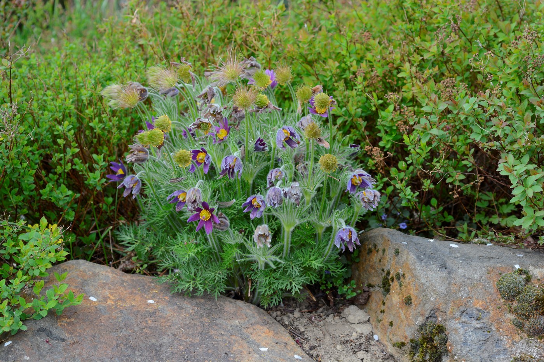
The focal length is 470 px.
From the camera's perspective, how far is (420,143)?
3.06 metres

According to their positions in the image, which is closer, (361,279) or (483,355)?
(483,355)

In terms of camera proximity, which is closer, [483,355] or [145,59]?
[483,355]

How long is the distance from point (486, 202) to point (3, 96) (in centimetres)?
337

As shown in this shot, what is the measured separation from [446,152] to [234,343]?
5.81 feet

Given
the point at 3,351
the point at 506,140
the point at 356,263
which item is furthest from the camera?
the point at 356,263

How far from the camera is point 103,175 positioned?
354cm

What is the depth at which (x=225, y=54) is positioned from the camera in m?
4.16

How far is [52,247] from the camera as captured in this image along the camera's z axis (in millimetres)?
2414

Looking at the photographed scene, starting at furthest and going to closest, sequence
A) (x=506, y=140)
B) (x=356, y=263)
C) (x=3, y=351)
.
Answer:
(x=356, y=263) > (x=506, y=140) > (x=3, y=351)

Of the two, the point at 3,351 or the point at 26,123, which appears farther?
the point at 26,123

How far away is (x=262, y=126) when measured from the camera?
9.77ft

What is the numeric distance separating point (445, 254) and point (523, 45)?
131 centimetres

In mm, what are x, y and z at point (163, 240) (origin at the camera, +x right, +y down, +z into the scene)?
(-706, 386, 3023)

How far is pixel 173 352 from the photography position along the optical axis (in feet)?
7.77

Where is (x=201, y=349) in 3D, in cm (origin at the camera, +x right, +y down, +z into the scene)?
(-37, 88, 242)

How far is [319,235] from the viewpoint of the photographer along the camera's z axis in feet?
9.10

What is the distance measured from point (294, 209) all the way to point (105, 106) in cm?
176

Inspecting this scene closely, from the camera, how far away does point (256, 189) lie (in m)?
2.72

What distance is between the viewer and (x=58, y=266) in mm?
2811

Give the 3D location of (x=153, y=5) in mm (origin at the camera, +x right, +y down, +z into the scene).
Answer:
(-1494, -2210, 5855)

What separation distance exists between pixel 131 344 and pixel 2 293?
67 cm

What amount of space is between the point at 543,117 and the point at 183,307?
233cm
